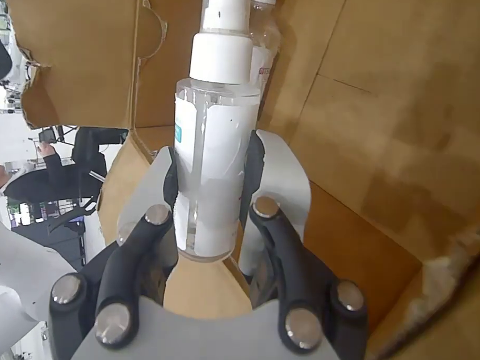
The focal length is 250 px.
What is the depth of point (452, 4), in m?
0.169
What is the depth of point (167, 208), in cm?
8.8
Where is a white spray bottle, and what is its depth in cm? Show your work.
Pixel: (215, 102)
Opposite edges: (176, 104), (257, 111)
Apparent size = sqrt((257 - 176)^2 + (111 - 104)^2) = 81 px
Physical size ≈ 3.5 cm
Distance from the camera = focal length * physical size / apparent size = 250 * 3.5 / 81 = 10.8 cm
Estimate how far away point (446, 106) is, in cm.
18.3
